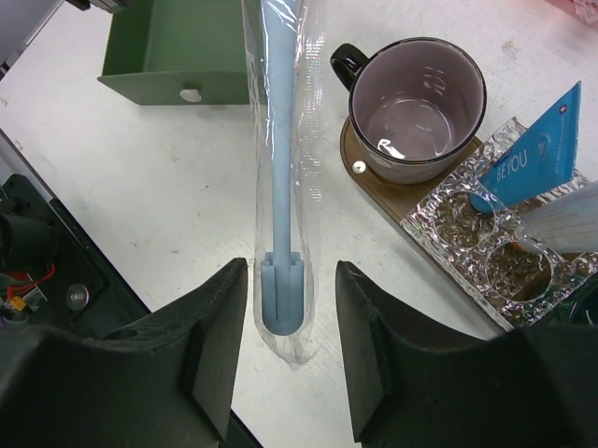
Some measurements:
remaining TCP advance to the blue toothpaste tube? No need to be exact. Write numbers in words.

six centimetres

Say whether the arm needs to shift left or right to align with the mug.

right

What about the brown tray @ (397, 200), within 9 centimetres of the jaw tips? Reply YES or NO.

NO

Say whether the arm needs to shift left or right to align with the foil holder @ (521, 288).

right

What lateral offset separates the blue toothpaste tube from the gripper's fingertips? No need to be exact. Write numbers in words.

right by thirteen centimetres

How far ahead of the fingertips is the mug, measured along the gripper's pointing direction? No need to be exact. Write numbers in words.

twenty centimetres

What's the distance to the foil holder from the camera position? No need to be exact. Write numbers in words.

twenty-two centimetres

